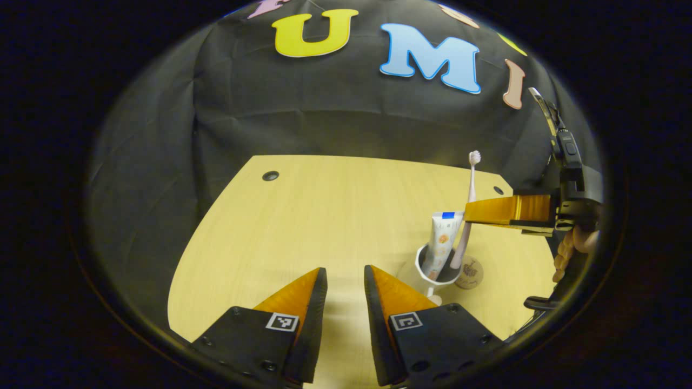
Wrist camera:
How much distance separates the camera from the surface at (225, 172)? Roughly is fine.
The distance between the lens and the surface at (225, 172) is 28 in.
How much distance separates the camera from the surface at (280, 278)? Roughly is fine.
The distance between the lens and the surface at (280, 278) is 10 in.
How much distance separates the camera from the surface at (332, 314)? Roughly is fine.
The distance between the lens and the surface at (332, 314) is 8 in.
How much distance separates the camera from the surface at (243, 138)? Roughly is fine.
The distance between the lens and the surface at (243, 138) is 25 in.
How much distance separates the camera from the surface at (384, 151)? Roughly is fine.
The distance between the lens and the surface at (384, 151) is 25 in.
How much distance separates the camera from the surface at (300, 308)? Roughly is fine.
The distance between the lens and the surface at (300, 308) is 3 in.
